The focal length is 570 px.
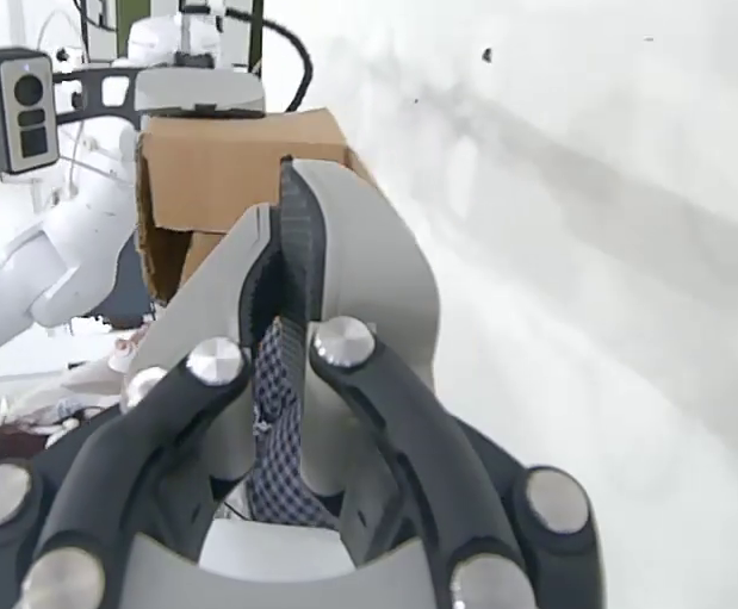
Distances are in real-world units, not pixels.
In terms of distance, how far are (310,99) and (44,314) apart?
0.366 meters

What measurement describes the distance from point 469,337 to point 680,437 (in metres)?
0.152

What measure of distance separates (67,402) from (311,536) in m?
0.653

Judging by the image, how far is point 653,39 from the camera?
8.58 inches

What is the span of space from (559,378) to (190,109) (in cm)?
22.5

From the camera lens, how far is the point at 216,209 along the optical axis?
21.4 centimetres

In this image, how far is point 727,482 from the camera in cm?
23.1

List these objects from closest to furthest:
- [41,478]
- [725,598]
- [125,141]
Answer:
[41,478], [725,598], [125,141]

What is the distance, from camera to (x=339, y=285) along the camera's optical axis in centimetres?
10.0

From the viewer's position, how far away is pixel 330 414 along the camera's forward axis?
8.6 cm

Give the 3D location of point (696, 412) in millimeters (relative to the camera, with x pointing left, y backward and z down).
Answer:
(-124, -237, 41)

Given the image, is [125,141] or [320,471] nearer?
[320,471]

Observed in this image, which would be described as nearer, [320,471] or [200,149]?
[320,471]

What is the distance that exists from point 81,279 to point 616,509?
532 millimetres

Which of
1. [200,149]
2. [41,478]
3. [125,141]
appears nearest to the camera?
[41,478]

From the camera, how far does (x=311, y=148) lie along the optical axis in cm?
21.3

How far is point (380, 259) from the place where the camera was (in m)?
0.102

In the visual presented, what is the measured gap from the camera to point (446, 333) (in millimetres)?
407

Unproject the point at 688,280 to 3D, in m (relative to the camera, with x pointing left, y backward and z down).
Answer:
(-0.120, -0.228, -0.009)

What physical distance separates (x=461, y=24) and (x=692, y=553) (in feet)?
0.932

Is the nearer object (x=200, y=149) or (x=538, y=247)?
(x=200, y=149)

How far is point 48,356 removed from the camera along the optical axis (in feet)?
16.658

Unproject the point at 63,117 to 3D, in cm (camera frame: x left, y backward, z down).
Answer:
(19.0, -31.7, -11.2)
